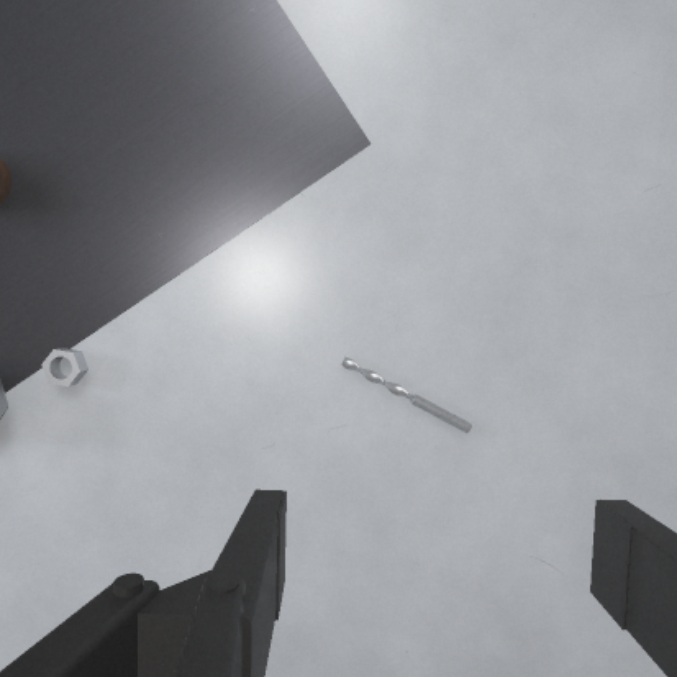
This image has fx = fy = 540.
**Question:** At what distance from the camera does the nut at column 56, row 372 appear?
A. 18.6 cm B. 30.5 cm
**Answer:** B

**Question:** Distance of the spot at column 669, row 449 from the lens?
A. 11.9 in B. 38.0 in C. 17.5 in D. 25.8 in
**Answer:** A

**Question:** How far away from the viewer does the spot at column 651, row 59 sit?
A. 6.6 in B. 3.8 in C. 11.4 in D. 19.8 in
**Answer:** C

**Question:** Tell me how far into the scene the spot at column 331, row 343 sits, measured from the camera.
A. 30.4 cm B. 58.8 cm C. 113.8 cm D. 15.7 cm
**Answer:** A

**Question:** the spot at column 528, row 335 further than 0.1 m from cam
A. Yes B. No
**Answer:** A

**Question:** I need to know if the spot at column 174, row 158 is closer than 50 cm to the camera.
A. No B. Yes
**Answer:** B

